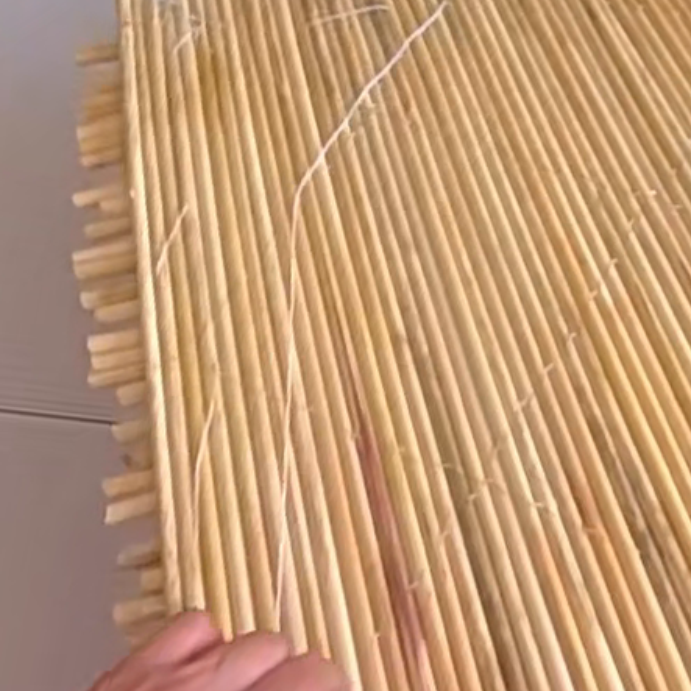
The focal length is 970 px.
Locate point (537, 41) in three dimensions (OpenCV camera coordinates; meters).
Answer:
(0.107, -0.170, 0.521)

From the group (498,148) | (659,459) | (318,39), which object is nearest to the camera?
(659,459)

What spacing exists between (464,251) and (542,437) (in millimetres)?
103

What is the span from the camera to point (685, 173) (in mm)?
455

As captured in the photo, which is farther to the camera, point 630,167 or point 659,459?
point 630,167

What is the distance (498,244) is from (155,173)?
0.183m

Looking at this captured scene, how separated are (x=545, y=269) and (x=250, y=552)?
0.177 m

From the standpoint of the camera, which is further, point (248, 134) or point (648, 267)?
point (248, 134)

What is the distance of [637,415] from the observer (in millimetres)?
395

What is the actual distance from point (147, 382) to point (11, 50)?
0.591m

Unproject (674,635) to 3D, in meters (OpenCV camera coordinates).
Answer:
(0.118, 0.104, 0.349)

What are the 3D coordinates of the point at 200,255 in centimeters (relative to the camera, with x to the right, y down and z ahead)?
(-6.9, -4.5, 48.3)

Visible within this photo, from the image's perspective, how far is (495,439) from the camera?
0.403 metres

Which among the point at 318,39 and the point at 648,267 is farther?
the point at 318,39

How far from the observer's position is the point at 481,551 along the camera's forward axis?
0.381m

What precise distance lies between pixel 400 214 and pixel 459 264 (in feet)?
0.143

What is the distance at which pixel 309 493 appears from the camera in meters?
0.410

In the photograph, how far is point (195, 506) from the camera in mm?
416

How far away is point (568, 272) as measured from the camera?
1.439 feet

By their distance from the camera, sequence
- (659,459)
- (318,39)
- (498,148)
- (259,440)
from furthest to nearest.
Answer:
(318,39)
(498,148)
(259,440)
(659,459)

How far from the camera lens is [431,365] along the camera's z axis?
0.428 m

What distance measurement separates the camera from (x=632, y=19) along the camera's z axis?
51.7 cm

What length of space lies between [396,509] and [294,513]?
42mm
